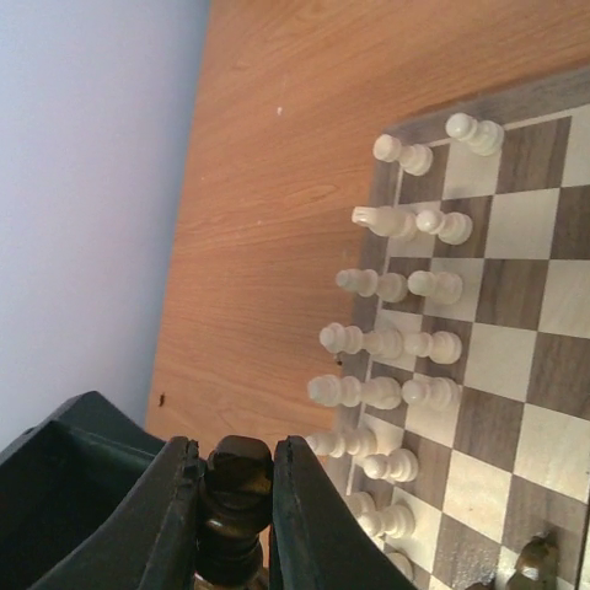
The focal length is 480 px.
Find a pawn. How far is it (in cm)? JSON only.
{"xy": [443, 347], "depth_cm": 22.8}
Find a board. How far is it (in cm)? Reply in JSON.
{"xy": [524, 460], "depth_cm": 19.8}
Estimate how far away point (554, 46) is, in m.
0.24
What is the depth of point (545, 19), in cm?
24.2
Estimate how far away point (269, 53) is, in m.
0.49
